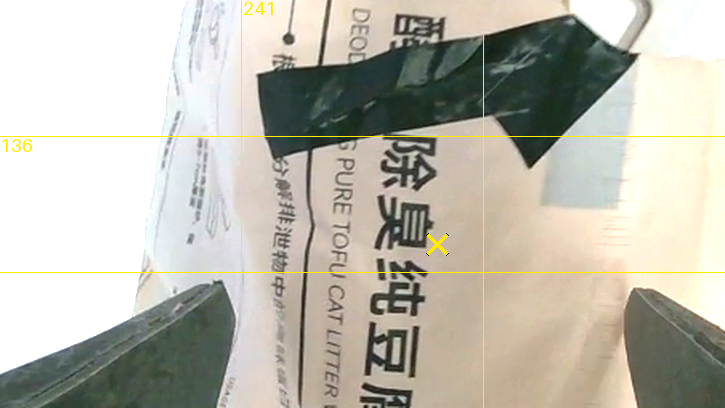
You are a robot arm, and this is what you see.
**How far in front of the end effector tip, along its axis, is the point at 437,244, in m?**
0.007 meters.

